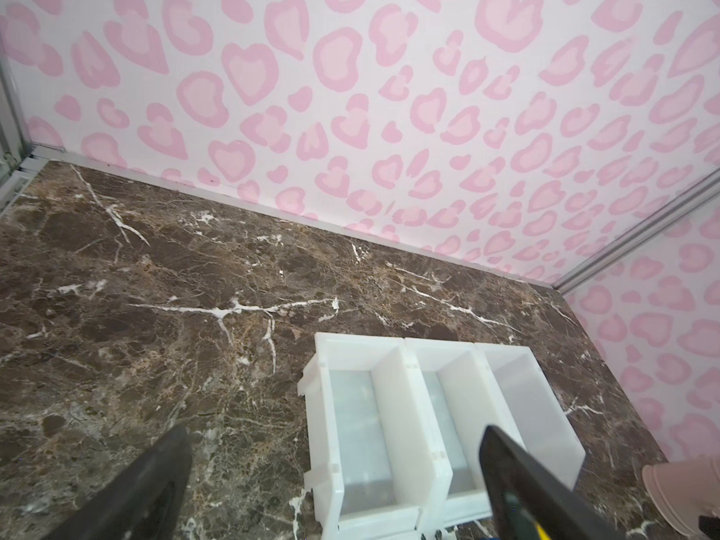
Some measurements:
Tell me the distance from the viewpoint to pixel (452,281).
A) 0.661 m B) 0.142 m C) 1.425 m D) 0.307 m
A

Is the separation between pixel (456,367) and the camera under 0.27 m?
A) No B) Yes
A

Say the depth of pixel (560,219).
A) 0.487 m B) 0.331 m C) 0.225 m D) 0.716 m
D

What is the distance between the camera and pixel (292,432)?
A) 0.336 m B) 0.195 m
A

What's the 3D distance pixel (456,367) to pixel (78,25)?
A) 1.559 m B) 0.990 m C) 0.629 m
C

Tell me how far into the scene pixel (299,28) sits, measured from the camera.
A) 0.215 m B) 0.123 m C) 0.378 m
C

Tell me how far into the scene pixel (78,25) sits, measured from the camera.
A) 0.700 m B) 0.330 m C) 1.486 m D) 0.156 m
B

